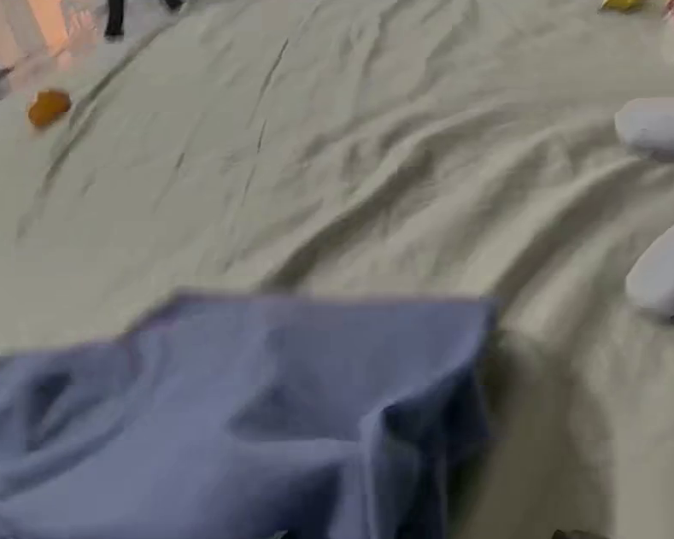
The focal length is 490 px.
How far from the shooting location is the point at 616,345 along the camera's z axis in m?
0.186

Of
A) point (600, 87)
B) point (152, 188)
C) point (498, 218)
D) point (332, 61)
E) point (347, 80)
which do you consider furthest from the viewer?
point (332, 61)

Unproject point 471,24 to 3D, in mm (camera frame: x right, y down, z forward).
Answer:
(128, -258, 453)

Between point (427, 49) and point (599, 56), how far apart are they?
155mm

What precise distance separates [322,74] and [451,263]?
278 millimetres

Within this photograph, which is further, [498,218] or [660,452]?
[498,218]

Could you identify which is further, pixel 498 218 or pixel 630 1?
pixel 630 1

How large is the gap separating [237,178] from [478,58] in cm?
22.9

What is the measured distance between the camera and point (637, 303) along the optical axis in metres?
0.194

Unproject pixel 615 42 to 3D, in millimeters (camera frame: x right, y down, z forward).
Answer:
(248, -224, 375)

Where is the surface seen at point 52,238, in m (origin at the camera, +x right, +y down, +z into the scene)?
(-0.238, -0.031, 0.368)

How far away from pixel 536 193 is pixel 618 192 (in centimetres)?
5.1

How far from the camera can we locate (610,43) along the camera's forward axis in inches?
14.75

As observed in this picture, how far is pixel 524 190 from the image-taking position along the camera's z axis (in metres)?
0.253

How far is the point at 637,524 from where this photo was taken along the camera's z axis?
0.452ft

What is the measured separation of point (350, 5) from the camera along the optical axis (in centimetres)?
59.8

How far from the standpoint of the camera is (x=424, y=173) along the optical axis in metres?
0.285

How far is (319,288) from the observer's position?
0.811 feet

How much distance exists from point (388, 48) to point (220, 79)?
0.182 meters

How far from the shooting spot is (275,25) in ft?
2.014

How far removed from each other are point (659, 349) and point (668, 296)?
26 millimetres

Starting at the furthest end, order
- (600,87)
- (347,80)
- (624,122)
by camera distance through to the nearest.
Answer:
(347,80), (600,87), (624,122)

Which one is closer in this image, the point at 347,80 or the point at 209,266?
the point at 209,266
